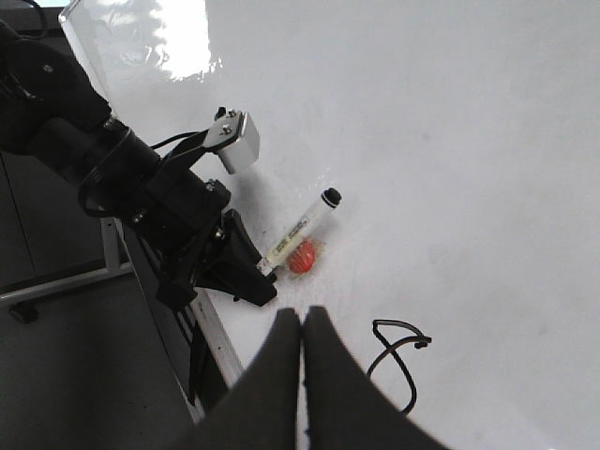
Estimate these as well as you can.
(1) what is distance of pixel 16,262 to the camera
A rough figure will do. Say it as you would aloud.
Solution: One hundred thirty centimetres
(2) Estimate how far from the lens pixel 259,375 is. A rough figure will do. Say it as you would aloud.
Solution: Eight centimetres
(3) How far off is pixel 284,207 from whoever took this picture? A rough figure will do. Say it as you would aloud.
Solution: Forty-two centimetres
